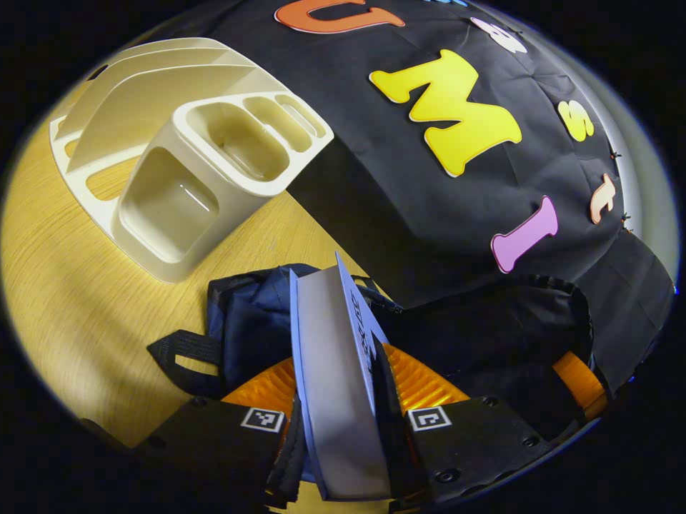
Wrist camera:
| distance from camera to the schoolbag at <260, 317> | 7.2 inches |
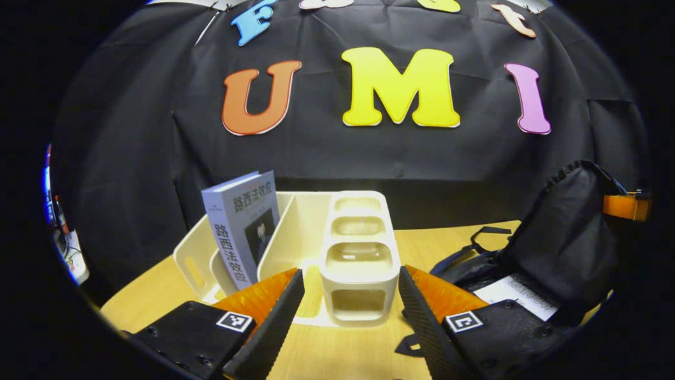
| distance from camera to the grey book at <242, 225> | 10.0 inches |
